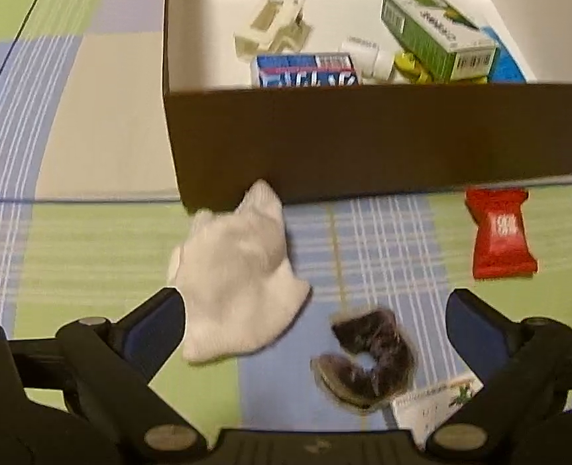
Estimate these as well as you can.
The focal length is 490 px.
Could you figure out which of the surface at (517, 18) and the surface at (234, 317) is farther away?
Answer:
That's the surface at (517, 18).
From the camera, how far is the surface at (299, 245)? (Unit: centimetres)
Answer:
It's 33.5 cm away.
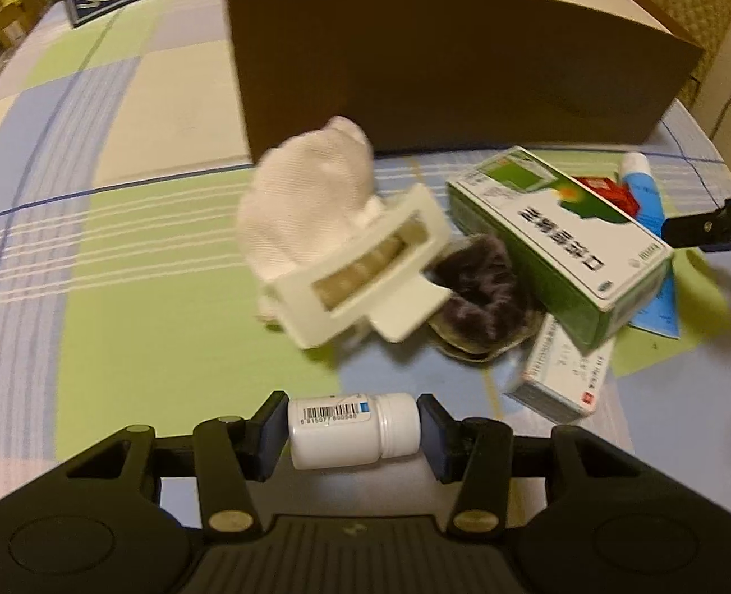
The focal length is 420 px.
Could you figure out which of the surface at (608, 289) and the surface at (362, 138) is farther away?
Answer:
That's the surface at (362, 138).
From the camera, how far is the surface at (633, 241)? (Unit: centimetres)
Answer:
It's 16.0 cm away.
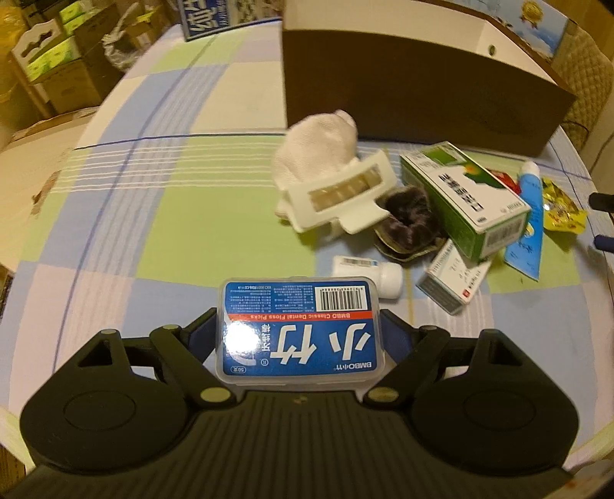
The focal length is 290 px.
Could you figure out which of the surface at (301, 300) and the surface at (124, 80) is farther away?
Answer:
That's the surface at (124, 80).
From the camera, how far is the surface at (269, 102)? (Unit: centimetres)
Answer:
It's 31.4 cm away.
